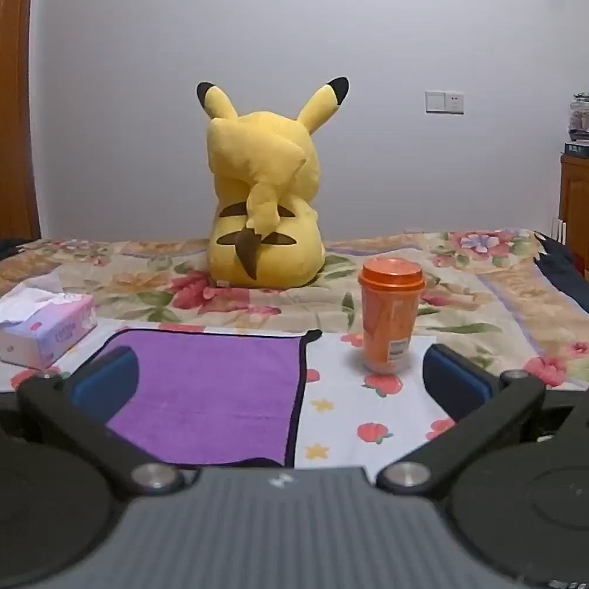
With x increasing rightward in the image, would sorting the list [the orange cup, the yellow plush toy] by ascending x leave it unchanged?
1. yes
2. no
2

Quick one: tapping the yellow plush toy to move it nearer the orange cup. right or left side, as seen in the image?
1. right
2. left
2

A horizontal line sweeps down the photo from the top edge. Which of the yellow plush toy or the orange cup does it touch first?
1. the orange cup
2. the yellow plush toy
2

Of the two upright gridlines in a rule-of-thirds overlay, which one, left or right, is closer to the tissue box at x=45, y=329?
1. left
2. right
1

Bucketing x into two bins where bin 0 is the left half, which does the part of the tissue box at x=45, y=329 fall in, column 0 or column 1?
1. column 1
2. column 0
2

